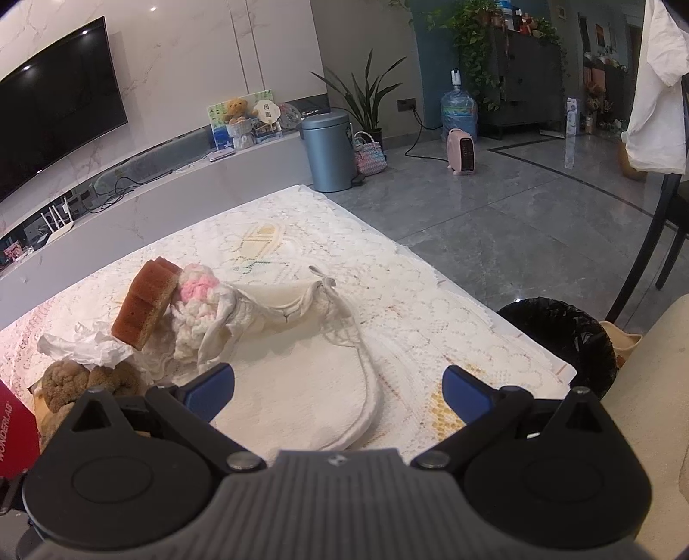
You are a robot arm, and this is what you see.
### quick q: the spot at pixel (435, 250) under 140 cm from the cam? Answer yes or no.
yes

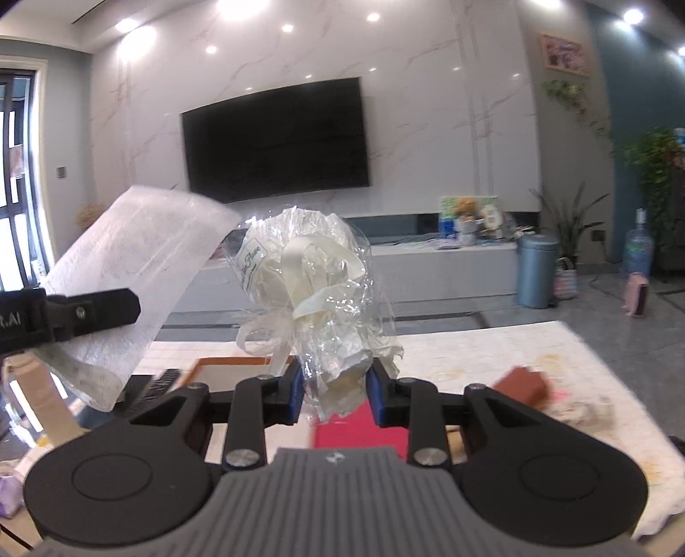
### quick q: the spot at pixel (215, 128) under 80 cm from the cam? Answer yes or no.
no

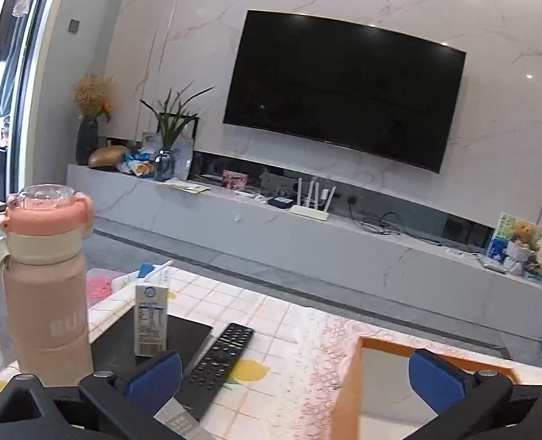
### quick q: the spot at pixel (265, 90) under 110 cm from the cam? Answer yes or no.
no

